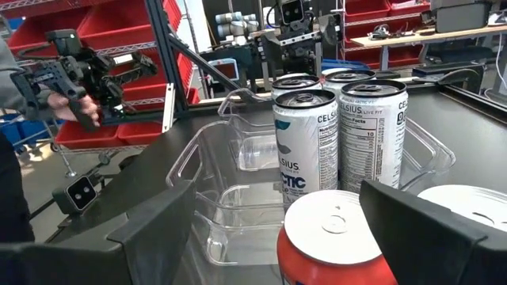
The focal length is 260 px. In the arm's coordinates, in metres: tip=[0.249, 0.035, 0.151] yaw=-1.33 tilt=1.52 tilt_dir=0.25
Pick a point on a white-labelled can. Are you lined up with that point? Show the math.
White-labelled can: pixel (374, 99)
Spot straight below the gripper: (288, 256)
Gap right in the image: about 0.087 m
Gap up in the image: about 0.114 m
Image right, in the arm's axes = (cos(yaw), sin(yaw)) = (cos(-1.33), sin(-1.33)) = (0.238, -0.971)
Image up, in the arm's axes = (-sin(yaw), cos(yaw)) = (0.971, 0.238)
Move = gap right * image right + gap up * image up = 0.087 * (0.238, -0.971) + 0.114 * (0.971, 0.238) = (0.131, -0.057) m
Goal = tip + move = (0.249, 0.035) + (0.131, -0.057) = (0.380, -0.022) m
Length of the move = sqrt(0.131^2 + (-0.057)^2) = 0.143 m
Lined up (within 0.02 m)? 0.143 >= 0.02, so no
